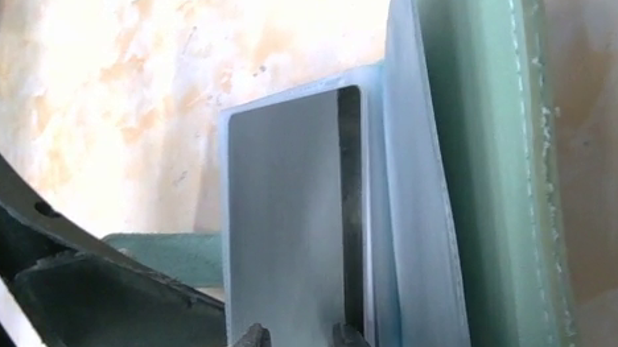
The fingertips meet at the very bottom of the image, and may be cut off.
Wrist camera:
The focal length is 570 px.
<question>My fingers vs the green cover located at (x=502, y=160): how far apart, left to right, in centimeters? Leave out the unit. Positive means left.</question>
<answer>-3.6</answer>
